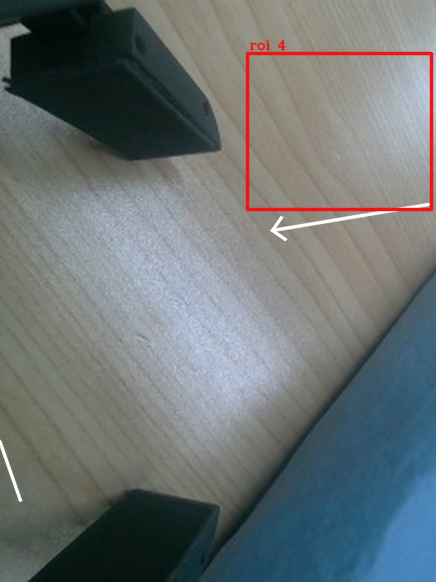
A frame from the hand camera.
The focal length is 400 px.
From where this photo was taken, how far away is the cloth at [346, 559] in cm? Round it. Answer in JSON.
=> {"value_cm": 9}
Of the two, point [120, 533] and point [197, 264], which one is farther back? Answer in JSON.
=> {"value": "point [197, 264]"}
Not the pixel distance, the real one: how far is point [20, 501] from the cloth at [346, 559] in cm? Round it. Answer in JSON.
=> {"value_cm": 7}
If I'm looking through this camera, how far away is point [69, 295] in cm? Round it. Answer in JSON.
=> {"value_cm": 9}
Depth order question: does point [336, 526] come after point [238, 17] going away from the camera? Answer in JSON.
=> {"value": false}
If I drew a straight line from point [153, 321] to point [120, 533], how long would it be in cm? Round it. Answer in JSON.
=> {"value_cm": 5}
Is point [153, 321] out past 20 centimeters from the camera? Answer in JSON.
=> {"value": false}
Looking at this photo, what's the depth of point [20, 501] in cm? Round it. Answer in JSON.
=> {"value_cm": 9}
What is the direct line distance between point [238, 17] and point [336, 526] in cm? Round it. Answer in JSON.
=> {"value_cm": 14}
